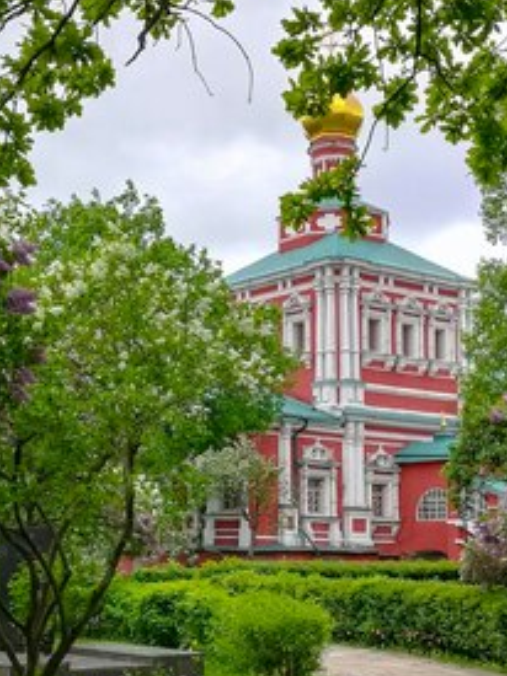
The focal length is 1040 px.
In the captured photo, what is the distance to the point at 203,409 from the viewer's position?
385 inches

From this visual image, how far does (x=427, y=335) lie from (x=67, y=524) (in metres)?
34.7

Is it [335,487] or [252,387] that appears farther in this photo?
[335,487]

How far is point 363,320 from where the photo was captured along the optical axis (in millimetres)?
39349

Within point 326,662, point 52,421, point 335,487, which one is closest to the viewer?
point 52,421

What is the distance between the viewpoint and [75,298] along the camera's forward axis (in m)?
8.08

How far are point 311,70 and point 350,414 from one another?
32112mm

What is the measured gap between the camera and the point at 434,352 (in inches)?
1616

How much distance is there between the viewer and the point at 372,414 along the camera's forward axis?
38093 mm

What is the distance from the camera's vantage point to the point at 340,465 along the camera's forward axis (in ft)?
122

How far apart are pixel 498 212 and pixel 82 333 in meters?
16.9

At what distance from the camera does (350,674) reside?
13.5 meters

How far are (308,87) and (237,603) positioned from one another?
23.8ft

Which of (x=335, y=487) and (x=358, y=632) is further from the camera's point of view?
(x=335, y=487)

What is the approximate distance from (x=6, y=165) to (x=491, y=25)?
263cm

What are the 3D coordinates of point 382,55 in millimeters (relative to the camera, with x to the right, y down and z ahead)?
(688, -1507, 5850)

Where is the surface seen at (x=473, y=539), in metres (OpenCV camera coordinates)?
(3.46, 3.19, 16.29)

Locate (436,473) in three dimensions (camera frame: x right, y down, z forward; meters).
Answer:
(6.50, 4.85, 36.92)

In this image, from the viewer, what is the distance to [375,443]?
38.3 metres

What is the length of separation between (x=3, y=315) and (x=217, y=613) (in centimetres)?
747

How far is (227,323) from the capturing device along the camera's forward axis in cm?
1349

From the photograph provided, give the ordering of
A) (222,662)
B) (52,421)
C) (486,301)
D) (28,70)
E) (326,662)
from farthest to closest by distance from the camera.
(486,301), (326,662), (222,662), (52,421), (28,70)

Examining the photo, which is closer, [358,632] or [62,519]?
[62,519]
